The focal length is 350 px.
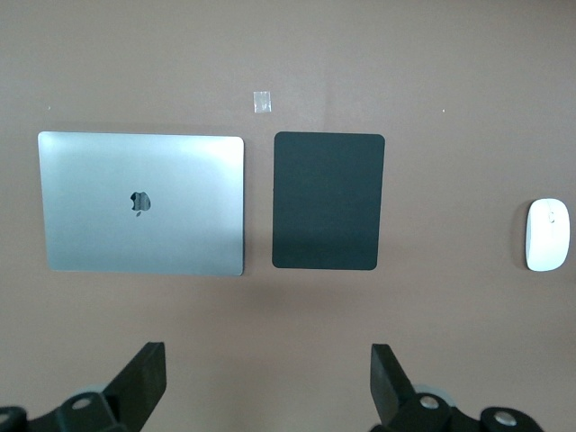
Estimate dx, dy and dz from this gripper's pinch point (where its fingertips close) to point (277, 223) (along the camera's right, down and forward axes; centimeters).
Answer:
(-1.0, -5.7, 37.2)

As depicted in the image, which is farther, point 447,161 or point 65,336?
point 65,336

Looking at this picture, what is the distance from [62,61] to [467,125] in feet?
1.963

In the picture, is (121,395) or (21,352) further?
(21,352)

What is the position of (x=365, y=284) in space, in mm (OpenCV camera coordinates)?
(119, 103, 552)

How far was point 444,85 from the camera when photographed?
1.649ft

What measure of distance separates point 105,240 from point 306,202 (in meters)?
0.314

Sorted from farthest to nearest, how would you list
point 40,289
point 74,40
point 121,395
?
point 40,289 → point 74,40 → point 121,395

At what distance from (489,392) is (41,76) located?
0.861 m

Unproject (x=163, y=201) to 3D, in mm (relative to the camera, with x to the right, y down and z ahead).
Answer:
(-191, -28, 522)

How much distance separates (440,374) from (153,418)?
1.613 ft

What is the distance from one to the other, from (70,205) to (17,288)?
172 mm

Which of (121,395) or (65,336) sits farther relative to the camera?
(65,336)

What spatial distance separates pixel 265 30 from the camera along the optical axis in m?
0.492

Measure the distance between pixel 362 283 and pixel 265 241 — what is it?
167 mm

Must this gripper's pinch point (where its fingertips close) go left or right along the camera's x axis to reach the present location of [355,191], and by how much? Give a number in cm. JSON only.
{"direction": "right", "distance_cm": 10.7}

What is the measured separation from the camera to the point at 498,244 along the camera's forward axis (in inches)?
21.30

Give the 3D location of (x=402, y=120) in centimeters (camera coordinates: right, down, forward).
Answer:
(16.4, -14.7, 51.1)

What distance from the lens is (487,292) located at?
554 millimetres

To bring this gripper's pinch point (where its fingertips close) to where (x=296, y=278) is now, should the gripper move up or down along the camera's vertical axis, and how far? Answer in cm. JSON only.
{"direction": "down", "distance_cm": 3.0}

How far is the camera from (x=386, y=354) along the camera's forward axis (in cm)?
13.5

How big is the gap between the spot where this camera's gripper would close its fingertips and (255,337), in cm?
42.5

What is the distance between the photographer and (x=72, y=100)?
0.509 m

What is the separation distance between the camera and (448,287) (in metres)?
0.552

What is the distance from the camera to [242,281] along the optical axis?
551mm

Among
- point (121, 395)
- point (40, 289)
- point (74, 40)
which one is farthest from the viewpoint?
point (40, 289)

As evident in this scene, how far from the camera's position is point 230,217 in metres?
0.525
